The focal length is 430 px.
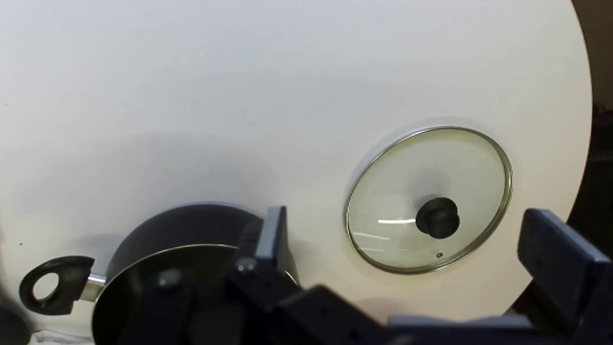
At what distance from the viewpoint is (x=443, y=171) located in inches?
23.07

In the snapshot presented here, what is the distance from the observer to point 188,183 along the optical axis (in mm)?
535

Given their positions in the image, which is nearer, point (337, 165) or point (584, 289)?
point (584, 289)

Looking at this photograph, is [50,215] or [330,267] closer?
[50,215]

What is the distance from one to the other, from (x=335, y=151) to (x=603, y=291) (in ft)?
1.50

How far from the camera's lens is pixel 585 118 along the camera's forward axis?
573mm

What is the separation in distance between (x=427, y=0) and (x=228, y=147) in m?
0.28

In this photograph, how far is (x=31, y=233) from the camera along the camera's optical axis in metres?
0.53

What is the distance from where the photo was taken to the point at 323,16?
46.6cm

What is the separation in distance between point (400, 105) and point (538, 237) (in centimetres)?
40.1

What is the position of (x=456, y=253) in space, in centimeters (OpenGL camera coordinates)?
(23.6, -12.7, -66.3)

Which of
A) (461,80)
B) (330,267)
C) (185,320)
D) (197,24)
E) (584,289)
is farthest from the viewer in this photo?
(330,267)

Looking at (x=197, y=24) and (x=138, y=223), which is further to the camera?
(x=138, y=223)

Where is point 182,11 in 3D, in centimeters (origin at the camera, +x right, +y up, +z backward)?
(-12.5, 16.4, -44.1)

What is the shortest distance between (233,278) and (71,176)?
473 mm

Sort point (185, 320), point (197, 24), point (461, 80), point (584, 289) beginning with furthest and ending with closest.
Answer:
point (461, 80)
point (197, 24)
point (584, 289)
point (185, 320)

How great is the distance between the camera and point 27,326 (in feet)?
1.92

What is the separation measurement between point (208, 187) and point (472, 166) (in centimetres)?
35.9

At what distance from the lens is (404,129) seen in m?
0.55

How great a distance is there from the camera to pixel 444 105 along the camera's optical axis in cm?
53.9

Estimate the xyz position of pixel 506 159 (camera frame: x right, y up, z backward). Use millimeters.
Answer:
(278, 18, -586)

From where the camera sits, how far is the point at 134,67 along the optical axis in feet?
1.51

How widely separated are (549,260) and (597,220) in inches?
35.94
